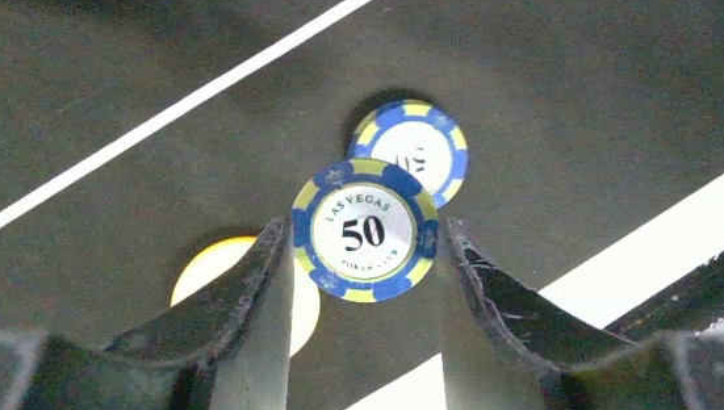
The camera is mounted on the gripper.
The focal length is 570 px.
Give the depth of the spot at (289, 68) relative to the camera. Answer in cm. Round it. 18 cm.
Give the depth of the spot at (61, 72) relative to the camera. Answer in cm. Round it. 17 cm.
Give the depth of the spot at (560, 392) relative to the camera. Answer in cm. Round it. 5 cm.
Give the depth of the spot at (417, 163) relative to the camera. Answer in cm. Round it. 19 cm.
